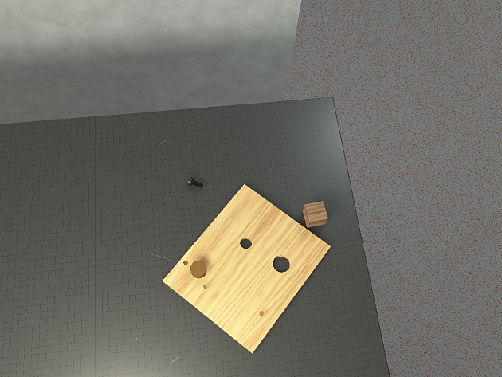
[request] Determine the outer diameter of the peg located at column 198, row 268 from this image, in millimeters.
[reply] 26
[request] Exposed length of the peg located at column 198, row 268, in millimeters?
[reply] 14
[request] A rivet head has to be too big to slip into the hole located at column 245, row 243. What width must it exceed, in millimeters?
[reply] 20
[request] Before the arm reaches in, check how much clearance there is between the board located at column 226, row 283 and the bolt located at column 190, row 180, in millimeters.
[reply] 54
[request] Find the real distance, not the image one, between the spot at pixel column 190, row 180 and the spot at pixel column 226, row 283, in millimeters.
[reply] 188
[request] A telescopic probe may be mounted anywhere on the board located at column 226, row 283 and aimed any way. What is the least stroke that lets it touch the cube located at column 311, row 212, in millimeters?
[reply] 5
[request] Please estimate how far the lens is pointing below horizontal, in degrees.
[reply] 67
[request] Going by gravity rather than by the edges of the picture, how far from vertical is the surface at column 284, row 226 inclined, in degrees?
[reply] 90
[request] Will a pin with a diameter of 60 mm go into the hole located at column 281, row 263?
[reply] No.
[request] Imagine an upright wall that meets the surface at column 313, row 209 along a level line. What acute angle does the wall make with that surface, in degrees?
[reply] 90
